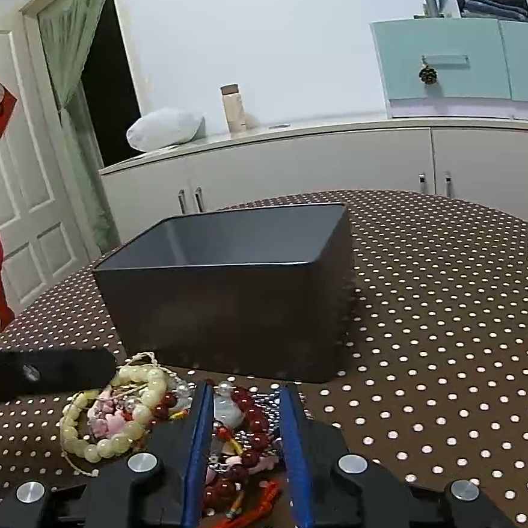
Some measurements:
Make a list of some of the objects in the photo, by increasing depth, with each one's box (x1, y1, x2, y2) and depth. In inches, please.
- black plastic box: [93, 203, 353, 382], 6.7 in
- white door: [185, 128, 434, 210], 34.0 in
- beige bottle: [221, 84, 248, 135], 51.0 in
- white plastic bag: [126, 108, 203, 152], 54.4 in

